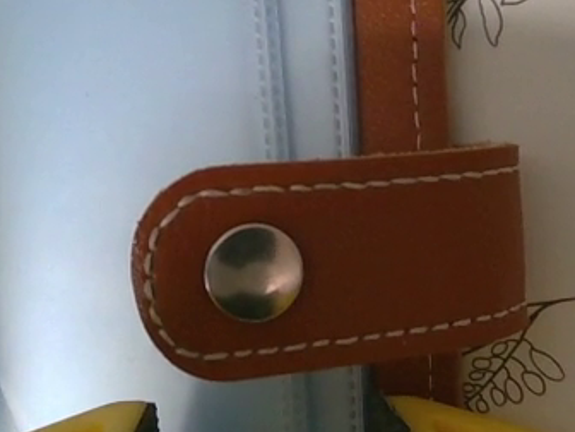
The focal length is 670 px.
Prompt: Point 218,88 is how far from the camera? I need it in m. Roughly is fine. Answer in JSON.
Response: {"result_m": 0.09}

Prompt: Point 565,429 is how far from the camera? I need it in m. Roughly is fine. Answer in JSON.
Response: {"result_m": 0.09}

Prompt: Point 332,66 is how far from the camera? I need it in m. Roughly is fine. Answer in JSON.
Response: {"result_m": 0.09}

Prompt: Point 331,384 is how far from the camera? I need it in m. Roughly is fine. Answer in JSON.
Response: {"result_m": 0.09}

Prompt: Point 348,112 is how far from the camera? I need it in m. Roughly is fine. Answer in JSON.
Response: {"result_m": 0.09}

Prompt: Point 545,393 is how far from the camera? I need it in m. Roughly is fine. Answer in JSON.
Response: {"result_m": 0.09}

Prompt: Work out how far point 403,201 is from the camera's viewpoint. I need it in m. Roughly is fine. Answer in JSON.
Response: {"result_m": 0.07}

